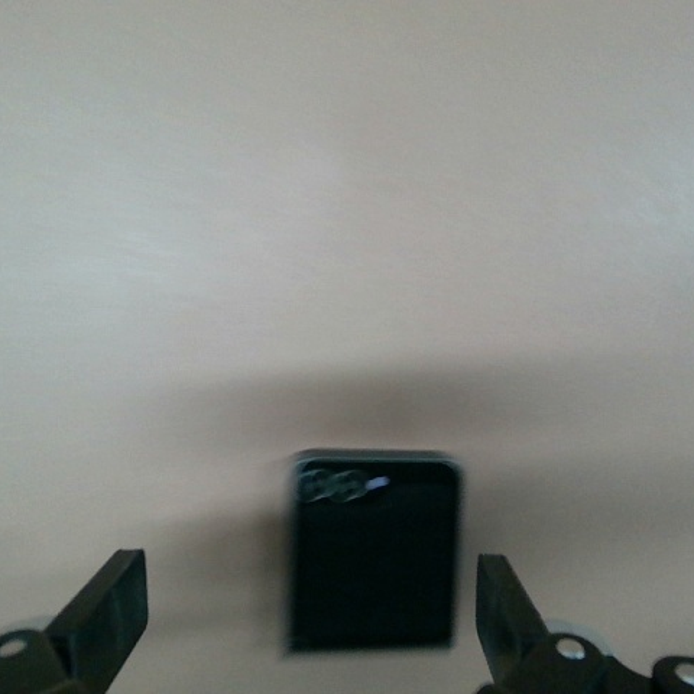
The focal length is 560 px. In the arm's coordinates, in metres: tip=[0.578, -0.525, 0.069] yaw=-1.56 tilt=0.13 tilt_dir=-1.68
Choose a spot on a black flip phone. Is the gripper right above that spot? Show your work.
Black flip phone: at (375, 534)
Where the gripper would land: (303, 494)
Error right in the image ≈ 0.029 m
Error up in the image ≈ -0.017 m
Image right, in the arm's axes = (cos(yaw), sin(yaw)) = (cos(-1.56), sin(-1.56)) = (0.011, -1.000)
Image up, in the arm's axes = (-sin(yaw), cos(yaw)) = (1.000, 0.011)
Move = error right × image right + error up × image up = 0.029 × (0.011, -1.000) + (-0.017) × (1.000, 0.011) = (-0.017, -0.029) m
Target = tip + move = (0.578, -0.525) + (-0.017, -0.029) = (0.561, -0.554) m
Distance to move = √((-0.017)² + (-0.029)²) = 0.034 m
Lined up (within 0.02 m)? 0.034 ≥ 0.02, so no
